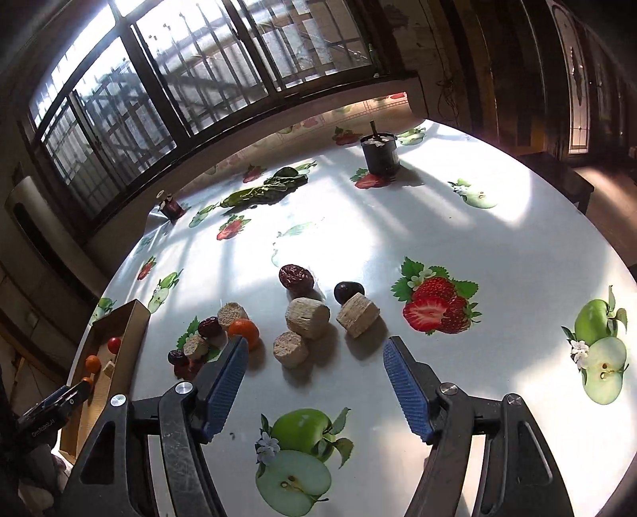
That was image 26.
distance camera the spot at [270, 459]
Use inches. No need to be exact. 6in.
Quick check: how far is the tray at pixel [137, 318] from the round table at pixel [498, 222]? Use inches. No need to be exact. 20in.
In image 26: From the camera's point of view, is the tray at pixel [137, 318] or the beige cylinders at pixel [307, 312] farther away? The tray.
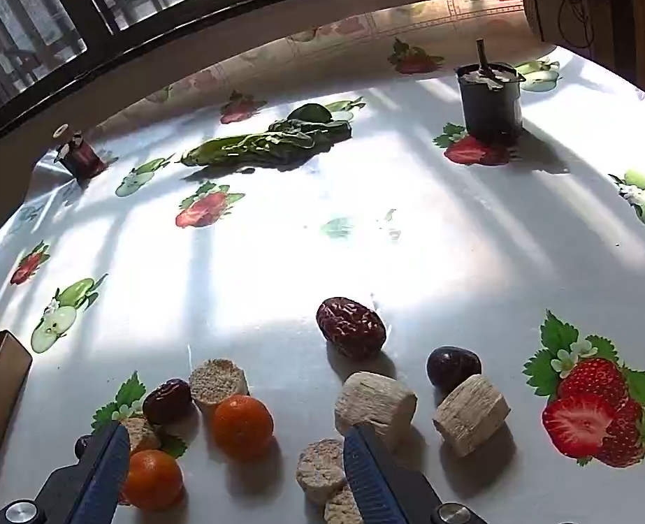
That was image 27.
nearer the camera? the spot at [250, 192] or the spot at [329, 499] The spot at [329, 499].
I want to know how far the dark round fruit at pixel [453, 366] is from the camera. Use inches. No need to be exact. 8in.
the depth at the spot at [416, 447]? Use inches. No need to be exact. 7in.
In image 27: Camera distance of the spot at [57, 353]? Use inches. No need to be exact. 12in.
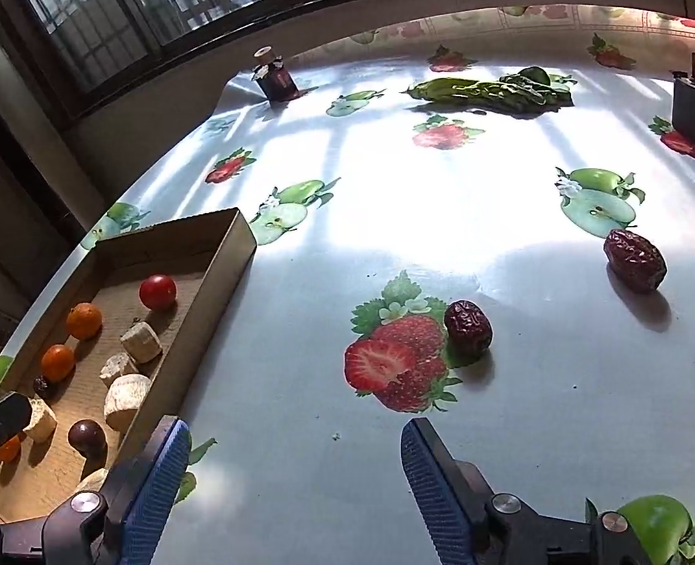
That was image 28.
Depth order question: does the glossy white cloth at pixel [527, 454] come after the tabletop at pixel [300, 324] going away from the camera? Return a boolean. False
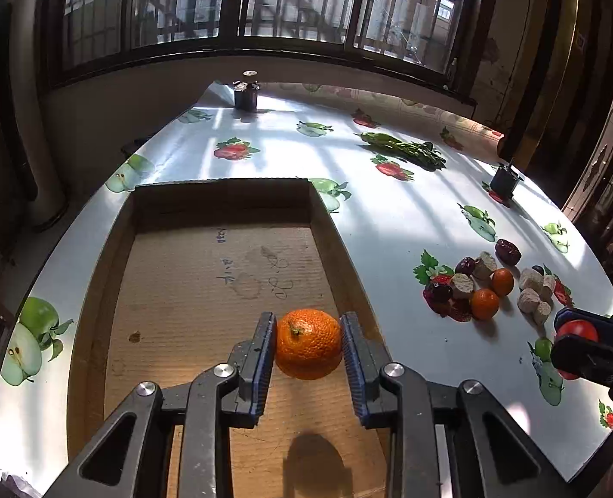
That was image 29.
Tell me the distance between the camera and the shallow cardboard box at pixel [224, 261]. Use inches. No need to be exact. 9in.
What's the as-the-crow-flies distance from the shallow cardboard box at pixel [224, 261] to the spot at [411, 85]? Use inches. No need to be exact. 53in.
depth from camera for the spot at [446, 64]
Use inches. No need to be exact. 42in.
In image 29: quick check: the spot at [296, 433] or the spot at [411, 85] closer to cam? The spot at [296, 433].
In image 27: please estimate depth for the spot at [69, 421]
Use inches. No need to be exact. 10in.
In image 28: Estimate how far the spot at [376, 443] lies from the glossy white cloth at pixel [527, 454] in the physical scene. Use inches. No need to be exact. 3in.
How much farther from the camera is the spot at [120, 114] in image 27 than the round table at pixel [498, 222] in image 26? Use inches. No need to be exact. 18in.
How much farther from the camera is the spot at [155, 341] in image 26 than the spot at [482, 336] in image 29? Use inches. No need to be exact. 3in.
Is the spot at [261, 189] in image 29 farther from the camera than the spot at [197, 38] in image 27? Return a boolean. False
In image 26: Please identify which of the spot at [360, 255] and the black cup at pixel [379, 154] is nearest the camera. The spot at [360, 255].
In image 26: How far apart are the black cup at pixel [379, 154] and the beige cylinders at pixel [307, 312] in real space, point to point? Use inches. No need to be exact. 11in.
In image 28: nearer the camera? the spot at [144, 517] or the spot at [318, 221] The spot at [144, 517].
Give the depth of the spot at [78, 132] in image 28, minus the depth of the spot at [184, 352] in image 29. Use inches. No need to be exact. 56in.
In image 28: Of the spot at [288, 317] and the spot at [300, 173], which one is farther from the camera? The spot at [300, 173].
